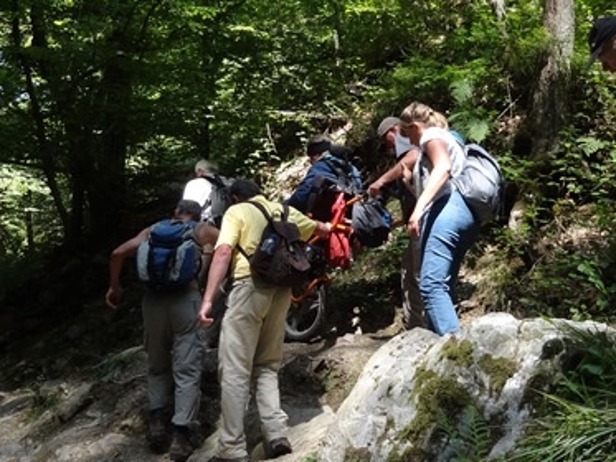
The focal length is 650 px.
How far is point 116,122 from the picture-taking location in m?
10.3

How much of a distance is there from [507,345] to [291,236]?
6.21 ft

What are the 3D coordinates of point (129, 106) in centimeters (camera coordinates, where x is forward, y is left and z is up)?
(991, 262, 186)

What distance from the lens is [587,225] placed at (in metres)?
6.52

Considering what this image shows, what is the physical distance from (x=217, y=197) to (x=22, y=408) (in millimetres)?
3591

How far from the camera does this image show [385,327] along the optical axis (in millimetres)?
7283

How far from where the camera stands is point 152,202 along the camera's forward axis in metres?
12.6

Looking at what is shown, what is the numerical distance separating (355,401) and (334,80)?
8.07m

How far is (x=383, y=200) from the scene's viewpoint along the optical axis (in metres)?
7.52

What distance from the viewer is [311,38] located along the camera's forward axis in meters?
11.2

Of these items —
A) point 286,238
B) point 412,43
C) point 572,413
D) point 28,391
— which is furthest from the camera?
point 412,43

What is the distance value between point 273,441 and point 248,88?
23.8 feet

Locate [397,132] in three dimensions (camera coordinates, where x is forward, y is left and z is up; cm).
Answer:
(617, -86, 95)

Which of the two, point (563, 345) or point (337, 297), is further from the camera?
point (337, 297)

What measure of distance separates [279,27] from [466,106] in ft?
14.1

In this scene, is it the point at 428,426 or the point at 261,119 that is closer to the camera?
the point at 428,426

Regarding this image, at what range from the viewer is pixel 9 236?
17956 mm

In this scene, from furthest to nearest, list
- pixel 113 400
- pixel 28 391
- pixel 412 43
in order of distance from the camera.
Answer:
pixel 412 43, pixel 28 391, pixel 113 400

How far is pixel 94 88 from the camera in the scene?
9646 mm

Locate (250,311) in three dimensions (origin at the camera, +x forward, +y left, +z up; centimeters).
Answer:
(478, 41, -58)

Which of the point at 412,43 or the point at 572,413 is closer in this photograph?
the point at 572,413

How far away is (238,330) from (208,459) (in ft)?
3.29

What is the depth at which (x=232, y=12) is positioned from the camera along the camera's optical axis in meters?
9.74
